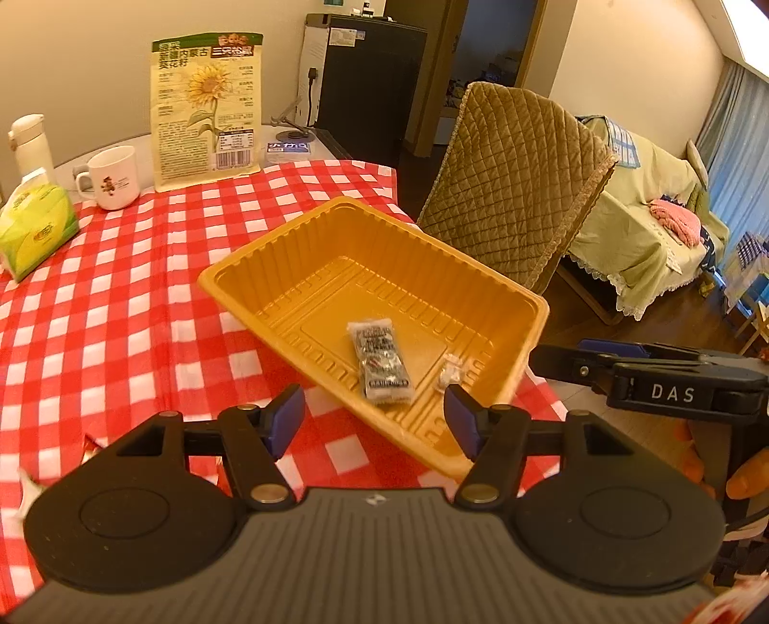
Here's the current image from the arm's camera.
Physically speaking, which is wider, the yellow tray at pixel (x=269, y=250) or the snack packet?
yellow tray
When the yellow tray at pixel (x=269, y=250) is moved to the snack packet, is the motion up or down in the image?
down
